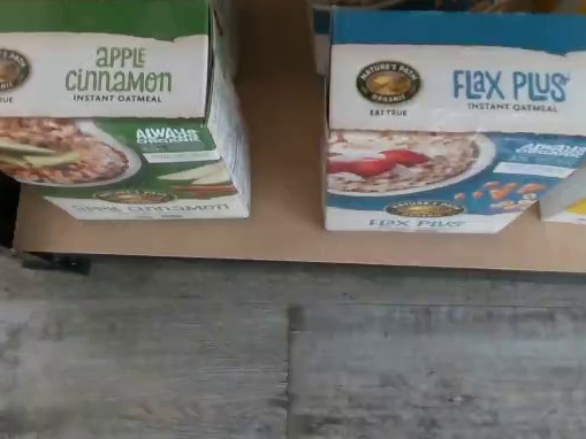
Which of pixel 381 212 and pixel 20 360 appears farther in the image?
pixel 20 360

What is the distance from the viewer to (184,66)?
0.325m

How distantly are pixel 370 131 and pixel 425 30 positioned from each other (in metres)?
0.056

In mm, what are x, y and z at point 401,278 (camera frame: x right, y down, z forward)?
(91, 50, 583)

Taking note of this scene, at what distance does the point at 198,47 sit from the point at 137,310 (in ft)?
1.047

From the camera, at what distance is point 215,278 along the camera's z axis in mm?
591

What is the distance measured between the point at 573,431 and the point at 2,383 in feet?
1.529

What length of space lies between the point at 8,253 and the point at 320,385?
0.853 feet

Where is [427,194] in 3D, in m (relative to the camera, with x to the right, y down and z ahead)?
(0.078, -0.014, 0.401)

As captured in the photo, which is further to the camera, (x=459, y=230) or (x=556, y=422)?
(x=556, y=422)

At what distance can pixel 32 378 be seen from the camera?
0.585 metres

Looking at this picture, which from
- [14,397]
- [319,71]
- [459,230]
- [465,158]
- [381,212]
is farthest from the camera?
[14,397]

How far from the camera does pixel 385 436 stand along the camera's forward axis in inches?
22.05

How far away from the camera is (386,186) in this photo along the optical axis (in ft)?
1.276

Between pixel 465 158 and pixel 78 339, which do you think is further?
pixel 78 339

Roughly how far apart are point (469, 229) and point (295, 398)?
205mm

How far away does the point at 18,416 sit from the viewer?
580 mm

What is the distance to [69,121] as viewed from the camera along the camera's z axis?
32.0 centimetres

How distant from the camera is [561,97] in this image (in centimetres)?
31.3

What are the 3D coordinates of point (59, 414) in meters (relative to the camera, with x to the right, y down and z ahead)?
(-0.191, 0.160, 0.578)

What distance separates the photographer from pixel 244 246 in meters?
0.514

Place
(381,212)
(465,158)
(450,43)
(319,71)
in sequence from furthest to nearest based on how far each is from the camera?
1. (319,71)
2. (381,212)
3. (465,158)
4. (450,43)

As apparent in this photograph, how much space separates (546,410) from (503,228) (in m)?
0.162
